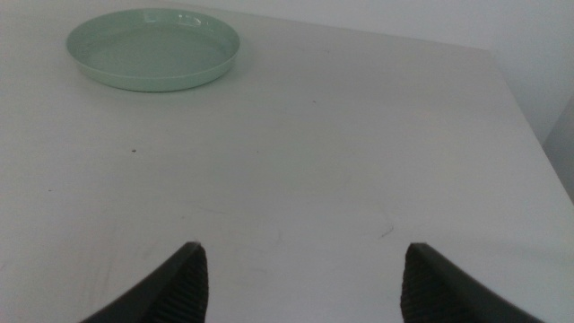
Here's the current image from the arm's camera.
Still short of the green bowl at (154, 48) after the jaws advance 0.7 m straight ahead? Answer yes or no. no
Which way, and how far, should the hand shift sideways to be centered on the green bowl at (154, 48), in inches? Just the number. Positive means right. -6.5
